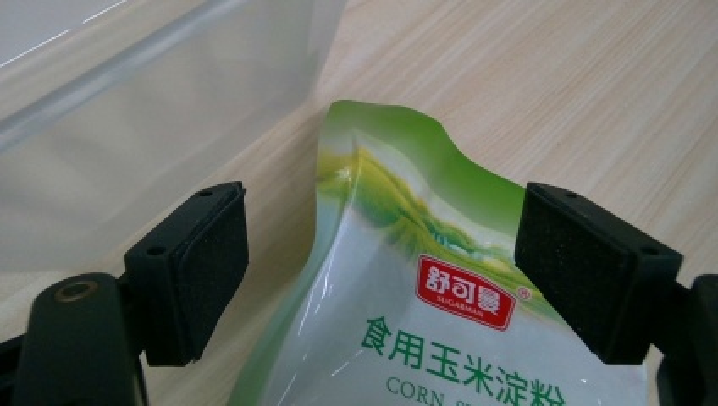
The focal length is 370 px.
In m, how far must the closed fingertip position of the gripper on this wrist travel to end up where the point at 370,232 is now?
0.012

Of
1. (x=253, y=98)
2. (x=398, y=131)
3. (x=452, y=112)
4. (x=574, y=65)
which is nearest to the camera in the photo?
(x=253, y=98)

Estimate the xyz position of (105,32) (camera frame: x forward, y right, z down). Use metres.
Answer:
(0.153, -0.106, -0.071)

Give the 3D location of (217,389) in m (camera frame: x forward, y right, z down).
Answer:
(0.130, -0.050, 0.067)

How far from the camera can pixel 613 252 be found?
0.239ft

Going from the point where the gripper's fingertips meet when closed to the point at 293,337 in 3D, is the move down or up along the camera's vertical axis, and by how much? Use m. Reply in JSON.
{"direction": "down", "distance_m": 0.035}

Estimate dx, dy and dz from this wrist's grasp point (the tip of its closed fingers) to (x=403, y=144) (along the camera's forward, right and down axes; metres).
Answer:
(0.025, 0.007, -0.024)

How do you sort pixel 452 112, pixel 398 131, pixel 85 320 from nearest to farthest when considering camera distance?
pixel 85 320
pixel 398 131
pixel 452 112

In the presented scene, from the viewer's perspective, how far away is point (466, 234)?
0.149 meters

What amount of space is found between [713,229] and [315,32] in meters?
0.223

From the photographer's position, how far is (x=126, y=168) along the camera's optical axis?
88mm

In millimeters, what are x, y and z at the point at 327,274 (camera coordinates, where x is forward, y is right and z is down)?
(107, -9, 21)

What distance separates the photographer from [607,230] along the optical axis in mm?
77

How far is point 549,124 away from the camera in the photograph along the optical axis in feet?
0.610

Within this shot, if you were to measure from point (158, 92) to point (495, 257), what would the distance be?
0.128 metres

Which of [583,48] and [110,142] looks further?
[583,48]

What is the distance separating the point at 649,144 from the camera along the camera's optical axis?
0.643 ft

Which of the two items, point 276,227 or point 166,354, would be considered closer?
point 166,354

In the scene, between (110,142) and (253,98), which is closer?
(110,142)

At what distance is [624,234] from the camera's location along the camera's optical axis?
7.5 cm

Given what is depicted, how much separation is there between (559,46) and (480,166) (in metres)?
0.093

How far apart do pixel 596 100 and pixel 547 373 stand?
14.9 centimetres

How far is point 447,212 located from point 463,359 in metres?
0.056

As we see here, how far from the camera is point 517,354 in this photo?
4.91 inches

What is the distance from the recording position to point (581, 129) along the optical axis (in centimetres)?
18.9

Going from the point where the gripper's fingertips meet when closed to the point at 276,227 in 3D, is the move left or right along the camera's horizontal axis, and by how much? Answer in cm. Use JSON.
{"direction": "left", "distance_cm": 4.3}

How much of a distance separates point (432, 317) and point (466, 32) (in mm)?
147
